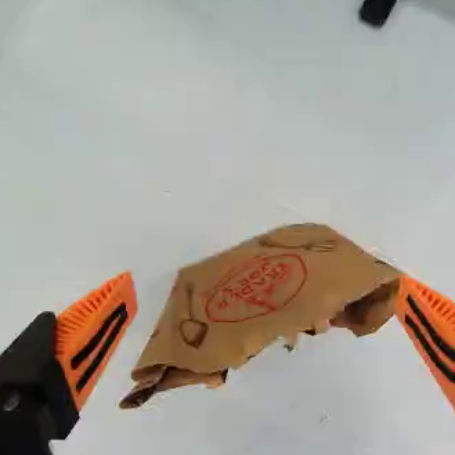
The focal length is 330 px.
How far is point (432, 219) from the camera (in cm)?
72.4
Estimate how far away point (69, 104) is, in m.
0.780
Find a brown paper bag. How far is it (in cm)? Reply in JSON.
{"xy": [295, 280], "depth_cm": 51.3}
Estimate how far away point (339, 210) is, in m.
0.732
